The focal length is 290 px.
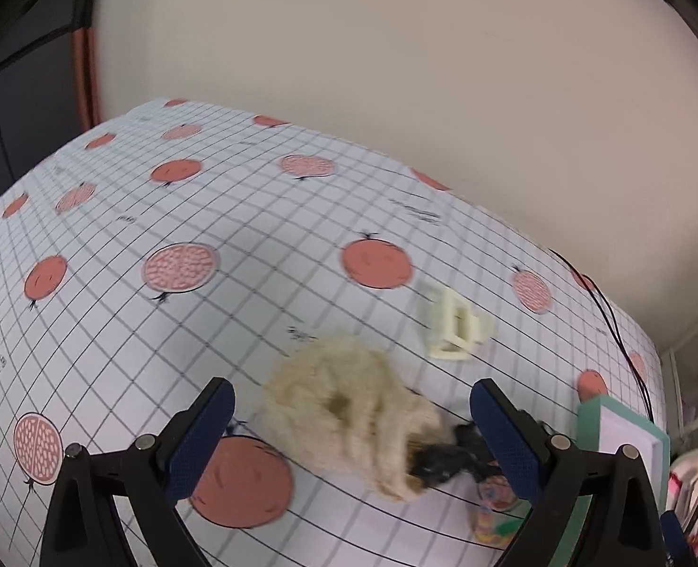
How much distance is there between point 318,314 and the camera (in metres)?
0.219

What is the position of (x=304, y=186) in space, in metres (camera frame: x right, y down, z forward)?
(-0.051, -0.112, 0.321)

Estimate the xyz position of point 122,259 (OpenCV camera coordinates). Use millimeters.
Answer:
(-211, -25, 210)

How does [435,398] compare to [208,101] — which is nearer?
[435,398]

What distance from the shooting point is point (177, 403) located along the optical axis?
0.153 metres

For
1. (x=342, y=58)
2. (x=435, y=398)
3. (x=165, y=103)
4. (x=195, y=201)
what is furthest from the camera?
(x=165, y=103)

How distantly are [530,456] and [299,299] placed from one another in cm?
19.2

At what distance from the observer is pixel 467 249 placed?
0.308 metres

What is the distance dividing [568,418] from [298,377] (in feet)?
0.829

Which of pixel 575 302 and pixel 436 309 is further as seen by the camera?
pixel 575 302

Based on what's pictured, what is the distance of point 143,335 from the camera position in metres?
0.175

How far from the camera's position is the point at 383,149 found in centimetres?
43.5

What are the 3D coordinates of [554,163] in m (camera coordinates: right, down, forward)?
(0.295, -0.179, 0.318)

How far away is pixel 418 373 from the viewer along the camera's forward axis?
0.204 meters

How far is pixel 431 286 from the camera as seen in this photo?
0.261m

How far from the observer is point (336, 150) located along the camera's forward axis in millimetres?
393

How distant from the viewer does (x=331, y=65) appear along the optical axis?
0.375 m

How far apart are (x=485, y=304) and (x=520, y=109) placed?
28.5cm

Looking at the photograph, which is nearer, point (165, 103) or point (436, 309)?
point (436, 309)

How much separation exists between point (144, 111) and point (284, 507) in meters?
0.724

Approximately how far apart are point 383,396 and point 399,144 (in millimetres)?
396

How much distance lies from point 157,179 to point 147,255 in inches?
5.48

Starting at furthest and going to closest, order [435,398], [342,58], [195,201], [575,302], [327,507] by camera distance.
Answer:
[342,58] > [575,302] > [195,201] > [435,398] > [327,507]
